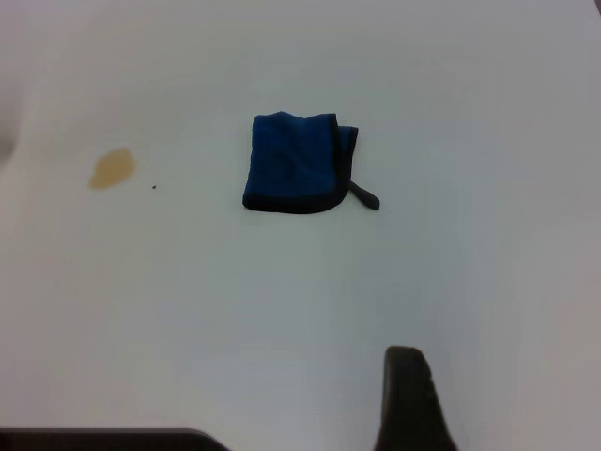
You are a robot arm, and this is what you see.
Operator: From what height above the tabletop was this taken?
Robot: The camera is 0.470 meters above the tabletop.
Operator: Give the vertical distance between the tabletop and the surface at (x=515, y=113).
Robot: The surface at (x=515, y=113) is 0.000 meters above the tabletop.
